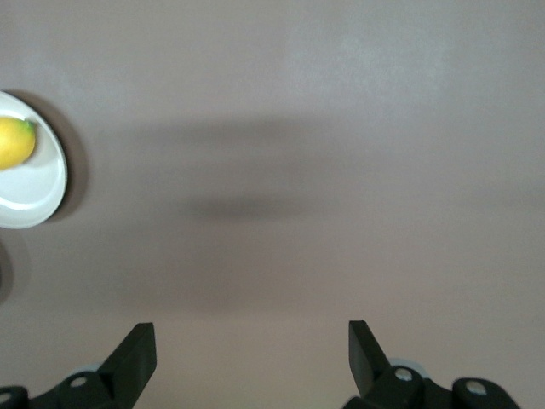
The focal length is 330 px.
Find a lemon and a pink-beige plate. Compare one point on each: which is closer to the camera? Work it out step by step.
Lemon: pixel (14, 141), depth ≈ 42.6 cm
Pink-beige plate: pixel (38, 190), depth ≈ 49.2 cm
Compare the depths: 42.6 < 49.2
Closer: lemon
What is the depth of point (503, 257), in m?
0.452
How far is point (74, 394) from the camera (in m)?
0.096
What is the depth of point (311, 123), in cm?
42.6
